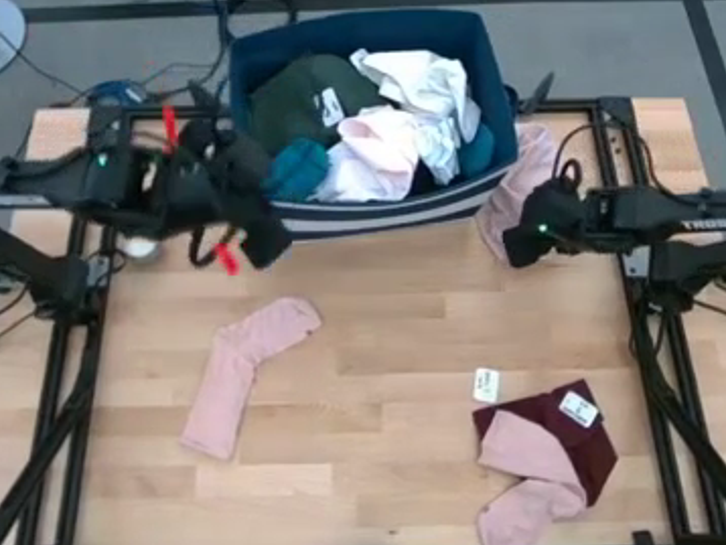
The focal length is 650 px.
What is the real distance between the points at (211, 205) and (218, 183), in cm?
2.2
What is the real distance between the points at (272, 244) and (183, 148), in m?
0.16
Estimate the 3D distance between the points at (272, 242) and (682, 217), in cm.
49.1
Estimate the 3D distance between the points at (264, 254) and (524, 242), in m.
0.43
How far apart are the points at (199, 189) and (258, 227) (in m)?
0.13
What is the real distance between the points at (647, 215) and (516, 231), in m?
0.21
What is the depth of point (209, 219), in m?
0.62
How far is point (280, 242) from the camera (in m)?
0.72
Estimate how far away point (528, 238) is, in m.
0.97
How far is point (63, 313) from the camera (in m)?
0.91
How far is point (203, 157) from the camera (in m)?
0.76
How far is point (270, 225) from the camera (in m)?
0.72
